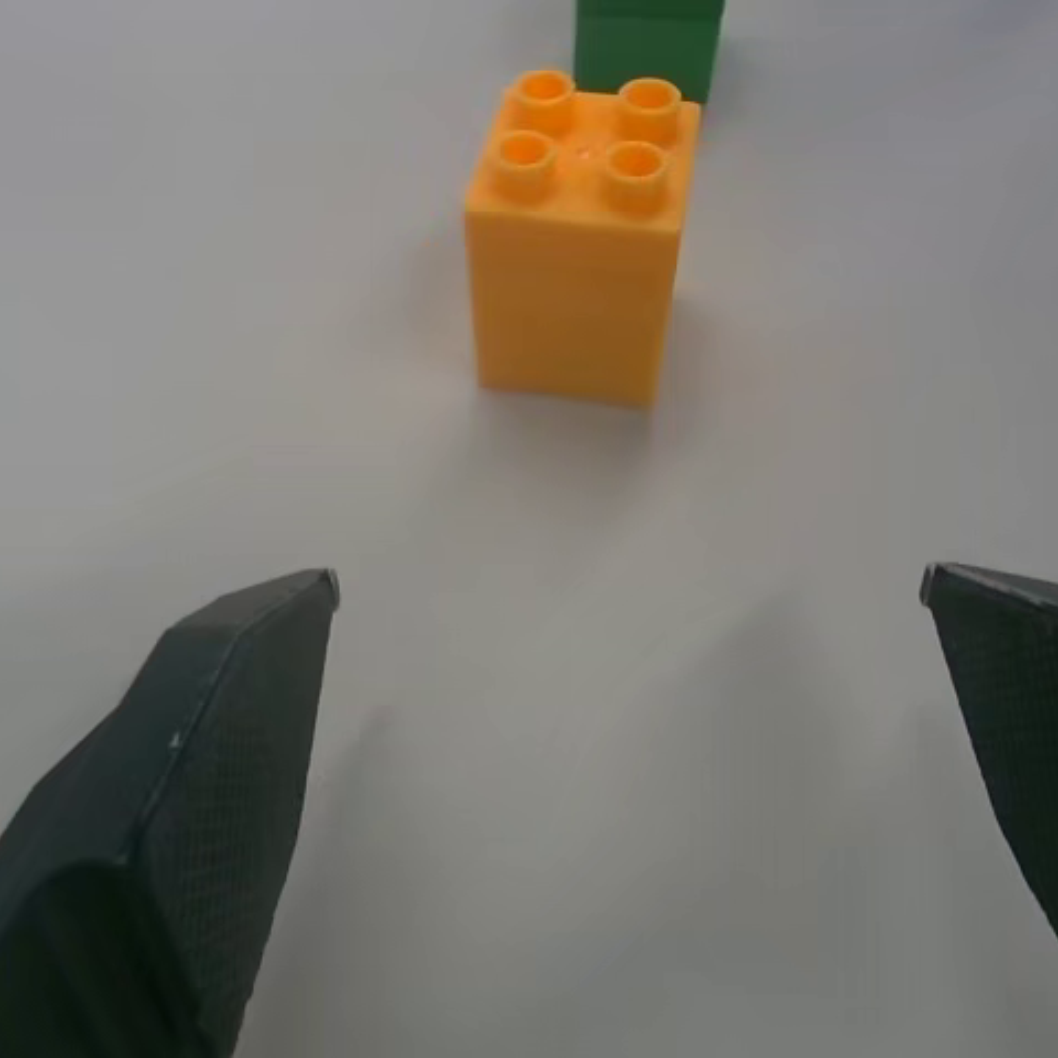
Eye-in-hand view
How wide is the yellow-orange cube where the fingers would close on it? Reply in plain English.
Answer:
About 0.031 m, judging by the image.
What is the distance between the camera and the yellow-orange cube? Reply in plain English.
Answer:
The depth is 0.125 m.
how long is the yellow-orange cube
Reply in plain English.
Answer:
close to 0.048 m
